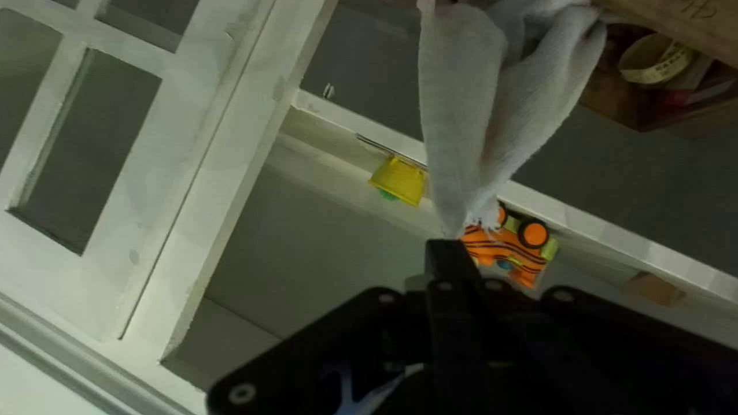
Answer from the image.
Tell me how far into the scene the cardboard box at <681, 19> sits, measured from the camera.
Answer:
330 mm
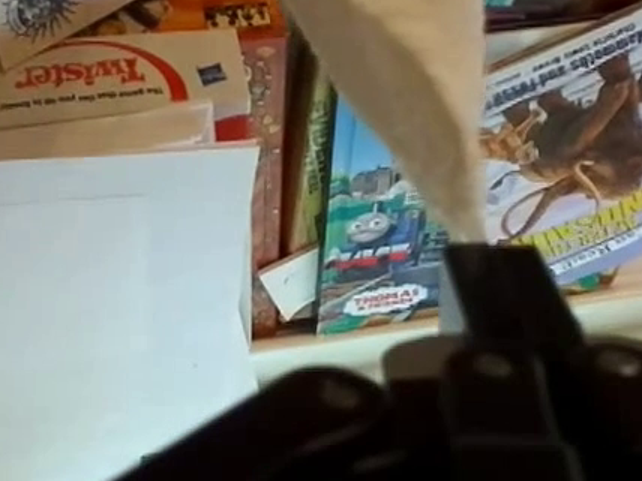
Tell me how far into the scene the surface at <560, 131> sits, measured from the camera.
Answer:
621 mm
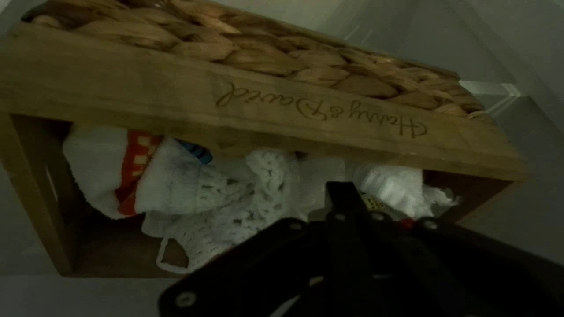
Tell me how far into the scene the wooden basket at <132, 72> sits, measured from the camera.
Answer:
143 mm
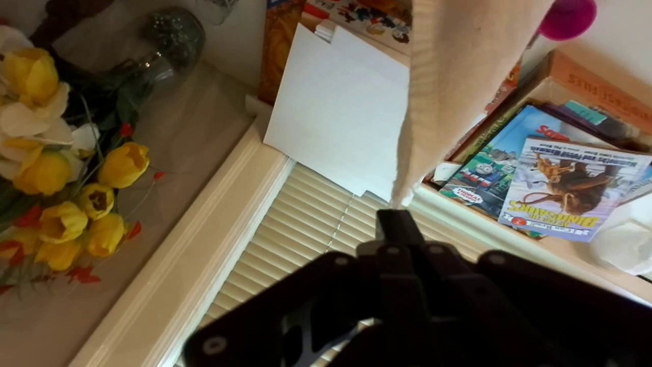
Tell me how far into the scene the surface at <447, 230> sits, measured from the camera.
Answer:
731 mm
